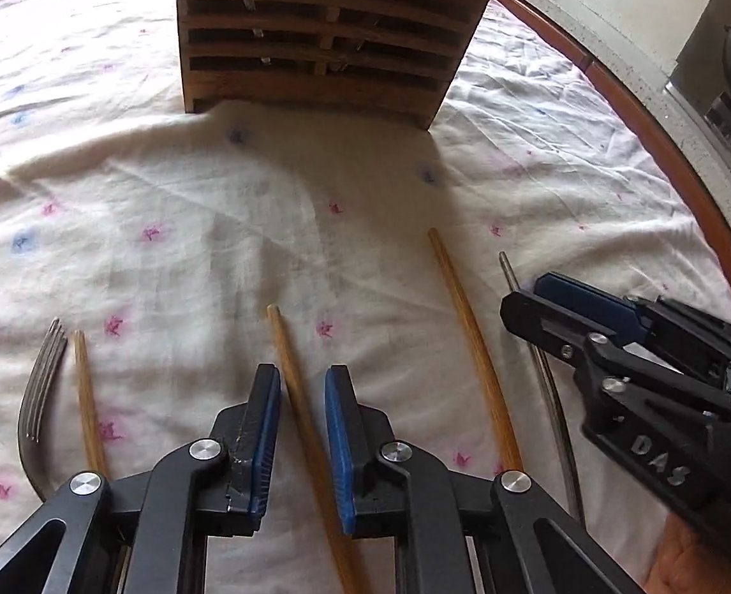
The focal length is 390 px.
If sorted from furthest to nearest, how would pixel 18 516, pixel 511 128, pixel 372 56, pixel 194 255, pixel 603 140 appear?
pixel 603 140 → pixel 511 128 → pixel 372 56 → pixel 194 255 → pixel 18 516

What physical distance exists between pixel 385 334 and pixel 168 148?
0.414 feet

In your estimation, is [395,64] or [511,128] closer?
[395,64]

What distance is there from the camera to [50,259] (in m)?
0.115

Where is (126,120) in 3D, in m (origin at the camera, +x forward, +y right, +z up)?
(0.156, -0.117, 0.089)

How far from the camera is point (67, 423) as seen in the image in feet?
0.310

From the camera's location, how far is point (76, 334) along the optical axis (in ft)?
0.353

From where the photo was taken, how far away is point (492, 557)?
6.2cm

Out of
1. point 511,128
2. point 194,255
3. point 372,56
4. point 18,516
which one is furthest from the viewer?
point 511,128

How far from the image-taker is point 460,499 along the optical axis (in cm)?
7.4

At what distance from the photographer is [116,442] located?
0.323 ft

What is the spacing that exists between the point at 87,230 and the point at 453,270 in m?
0.154

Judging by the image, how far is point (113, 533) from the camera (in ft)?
0.186

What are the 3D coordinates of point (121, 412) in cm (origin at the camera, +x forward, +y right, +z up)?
(10.3, -7.5, -3.8)

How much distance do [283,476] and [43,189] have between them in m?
0.156

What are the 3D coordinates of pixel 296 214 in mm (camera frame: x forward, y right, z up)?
(158, -28, 34)

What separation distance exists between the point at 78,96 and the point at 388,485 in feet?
0.781

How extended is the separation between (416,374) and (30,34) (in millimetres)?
373

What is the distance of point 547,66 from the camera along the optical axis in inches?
13.73

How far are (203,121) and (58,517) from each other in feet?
0.577

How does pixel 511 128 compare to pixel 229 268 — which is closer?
pixel 229 268

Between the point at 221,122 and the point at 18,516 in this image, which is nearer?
the point at 18,516

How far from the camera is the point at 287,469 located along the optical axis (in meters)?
0.113
